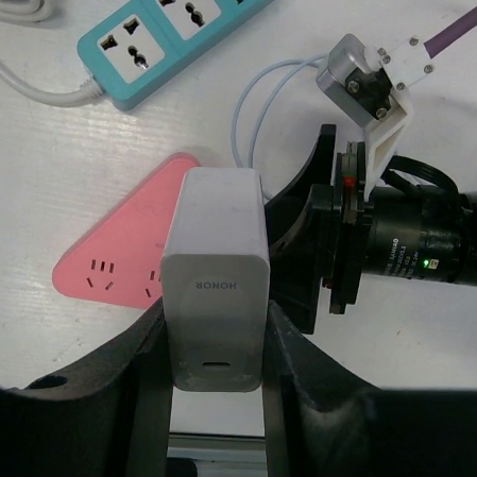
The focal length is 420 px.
### Towing the white HONOR charger plug at (216, 266) and the pink triangular socket strip at (118, 278) away from the lens together, is the white HONOR charger plug at (216, 266) the trailing one?
Yes

### In a camera frame with z pointing forward, is the z-offset from the pink triangular socket strip at (118, 278) to the white HONOR charger plug at (216, 266) negative or positive?
Negative

### If I poke the right side of the white HONOR charger plug at (216, 266), as seen in the image, does it move closer to the pink triangular socket strip at (118, 278)?
Yes

### A guess about which side of the pink triangular socket strip at (118, 278) the white HONOR charger plug at (216, 266) is on turned out correct. Which side was guessed, right or left?
Right

